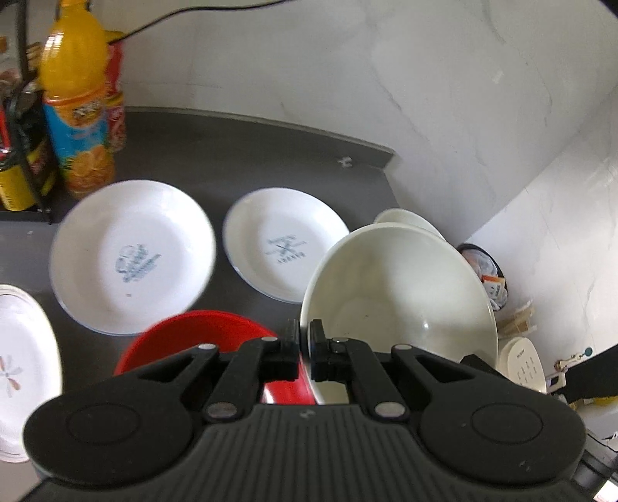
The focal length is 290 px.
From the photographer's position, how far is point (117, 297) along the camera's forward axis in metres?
0.27

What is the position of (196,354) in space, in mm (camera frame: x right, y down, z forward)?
(-36, 32, 87)

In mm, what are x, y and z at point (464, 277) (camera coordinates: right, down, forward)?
(118, 15, 191)

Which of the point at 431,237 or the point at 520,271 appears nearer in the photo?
the point at 431,237

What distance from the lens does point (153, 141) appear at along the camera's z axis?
40.7cm

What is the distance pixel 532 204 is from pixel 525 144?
9.29 inches

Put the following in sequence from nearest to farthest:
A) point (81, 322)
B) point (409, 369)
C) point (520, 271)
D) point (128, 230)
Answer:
point (409, 369), point (81, 322), point (128, 230), point (520, 271)

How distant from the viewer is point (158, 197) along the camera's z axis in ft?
1.08

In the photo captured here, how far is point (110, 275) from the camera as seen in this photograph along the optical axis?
0.916ft

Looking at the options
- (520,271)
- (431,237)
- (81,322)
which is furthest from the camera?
(520,271)

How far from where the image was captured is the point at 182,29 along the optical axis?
283mm

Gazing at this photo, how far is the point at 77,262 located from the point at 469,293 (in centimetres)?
39.6

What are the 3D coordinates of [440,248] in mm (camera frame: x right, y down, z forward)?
(98, -6, 193)

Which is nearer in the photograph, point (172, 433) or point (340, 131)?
point (172, 433)

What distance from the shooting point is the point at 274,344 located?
105mm

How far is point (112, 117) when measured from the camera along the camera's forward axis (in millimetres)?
316

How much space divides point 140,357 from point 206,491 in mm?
205

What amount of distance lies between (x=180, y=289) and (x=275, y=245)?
13.8cm

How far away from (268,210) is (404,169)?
1.244 feet

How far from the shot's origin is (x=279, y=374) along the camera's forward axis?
100mm

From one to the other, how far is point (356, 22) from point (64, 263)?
0.50 meters

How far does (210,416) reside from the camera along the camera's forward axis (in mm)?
56

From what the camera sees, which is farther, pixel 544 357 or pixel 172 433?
pixel 544 357
